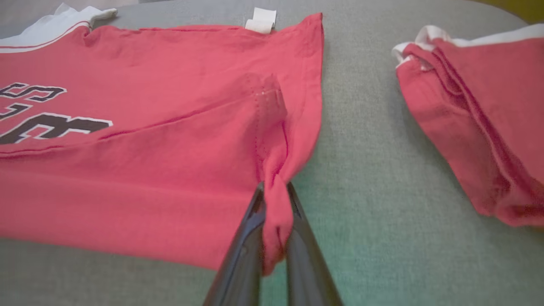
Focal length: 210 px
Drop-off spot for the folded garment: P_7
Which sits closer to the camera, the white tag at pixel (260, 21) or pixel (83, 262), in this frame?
pixel (83, 262)

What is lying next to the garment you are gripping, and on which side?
A folded piece of red and white fabric lies to its right.

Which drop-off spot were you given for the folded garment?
P_7

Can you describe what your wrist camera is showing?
A gripper with dark jaws is pinching the edge of a red garment with black and white lettering, spread on a grey-green surface with another piece of red and white fabric to the right.

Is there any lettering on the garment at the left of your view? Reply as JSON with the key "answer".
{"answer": "yes"}

